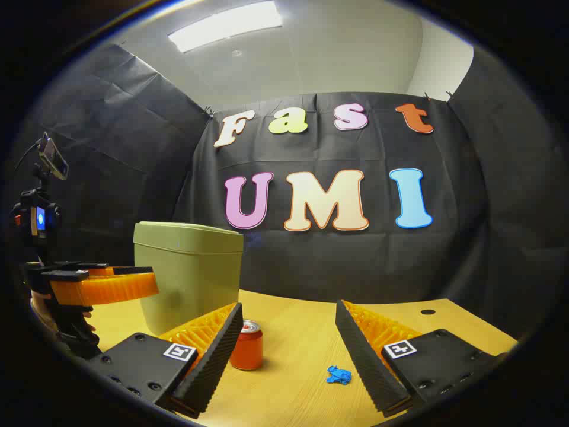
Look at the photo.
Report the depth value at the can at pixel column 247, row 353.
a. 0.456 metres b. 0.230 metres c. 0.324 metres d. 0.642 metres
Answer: b
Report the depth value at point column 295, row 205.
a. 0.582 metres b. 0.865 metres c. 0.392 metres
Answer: b
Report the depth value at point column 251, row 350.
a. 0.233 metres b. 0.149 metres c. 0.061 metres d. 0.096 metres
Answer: a
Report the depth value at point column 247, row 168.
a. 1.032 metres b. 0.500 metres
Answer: a
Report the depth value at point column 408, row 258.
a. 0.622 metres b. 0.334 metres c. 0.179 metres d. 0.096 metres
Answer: a
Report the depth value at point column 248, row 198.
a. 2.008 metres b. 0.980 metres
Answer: b
